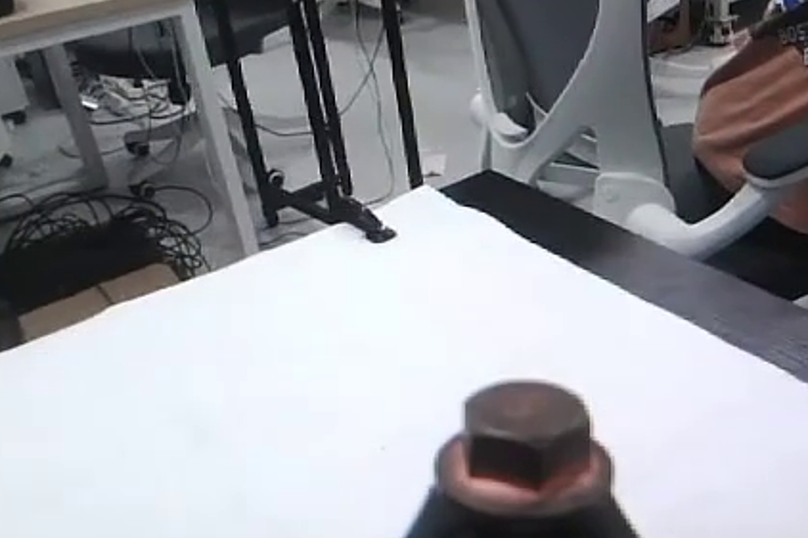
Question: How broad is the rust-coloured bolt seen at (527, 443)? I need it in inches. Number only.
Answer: 0.6

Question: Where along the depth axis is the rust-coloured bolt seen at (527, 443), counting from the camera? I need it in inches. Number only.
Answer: 4.0

